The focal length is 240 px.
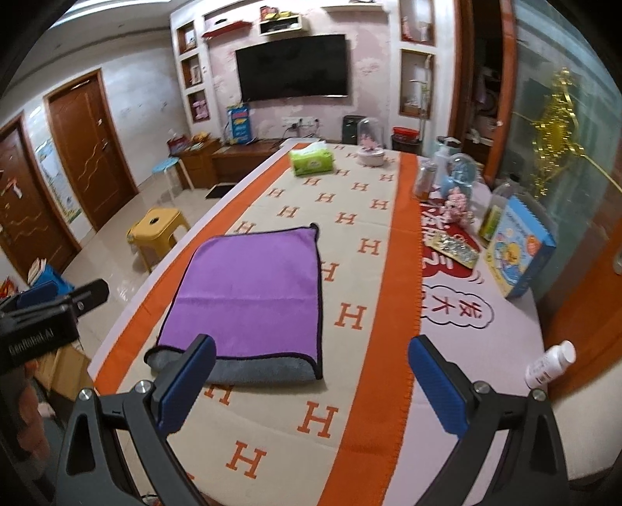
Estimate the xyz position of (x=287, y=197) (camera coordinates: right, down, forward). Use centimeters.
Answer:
(-6.9, -19.5, 64.7)

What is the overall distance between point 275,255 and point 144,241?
1.132m

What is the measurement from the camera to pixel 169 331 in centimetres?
36.6

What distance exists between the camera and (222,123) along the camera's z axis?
220.5cm

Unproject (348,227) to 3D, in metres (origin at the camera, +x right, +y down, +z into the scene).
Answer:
(0.083, -0.091, 0.539)

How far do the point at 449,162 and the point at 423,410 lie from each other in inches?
24.54

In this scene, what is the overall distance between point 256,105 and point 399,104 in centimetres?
142.4

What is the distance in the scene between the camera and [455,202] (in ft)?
1.649

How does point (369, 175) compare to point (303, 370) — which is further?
point (369, 175)

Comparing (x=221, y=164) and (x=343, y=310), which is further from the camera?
(x=221, y=164)

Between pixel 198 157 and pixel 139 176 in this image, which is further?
pixel 139 176

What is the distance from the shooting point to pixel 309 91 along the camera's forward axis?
1743 millimetres

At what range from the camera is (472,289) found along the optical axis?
1.307 feet

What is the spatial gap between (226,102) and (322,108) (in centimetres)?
109.2

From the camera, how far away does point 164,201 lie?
7.663 feet

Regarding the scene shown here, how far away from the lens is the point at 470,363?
299 millimetres

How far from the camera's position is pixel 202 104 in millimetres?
2050

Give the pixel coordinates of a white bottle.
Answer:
[550, 364]
